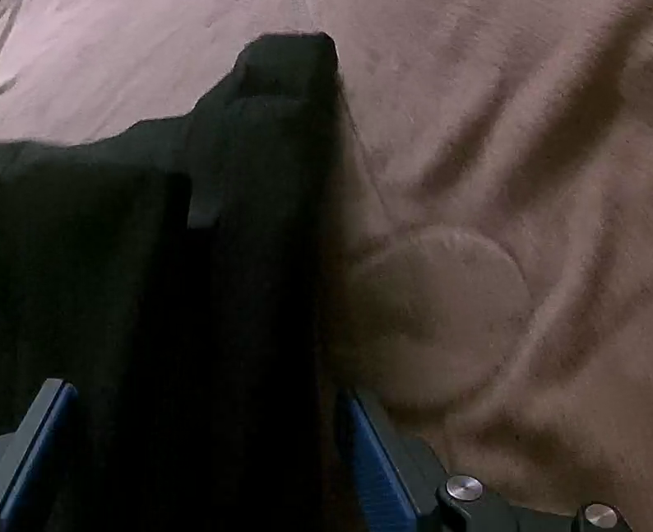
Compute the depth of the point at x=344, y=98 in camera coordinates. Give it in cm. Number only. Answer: 19.8
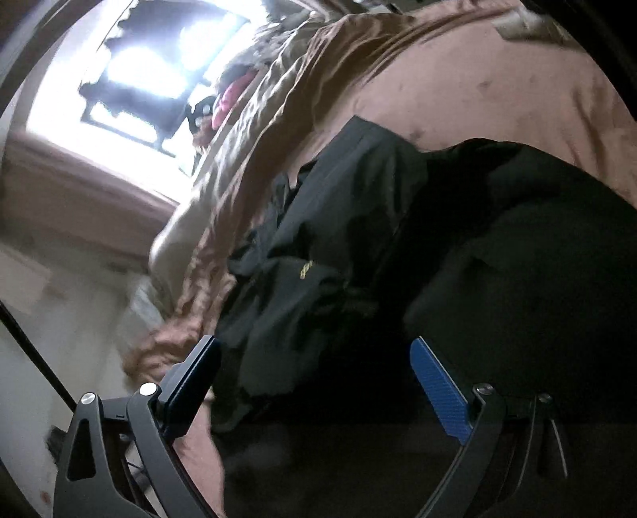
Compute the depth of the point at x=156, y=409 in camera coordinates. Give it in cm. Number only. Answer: 5.7
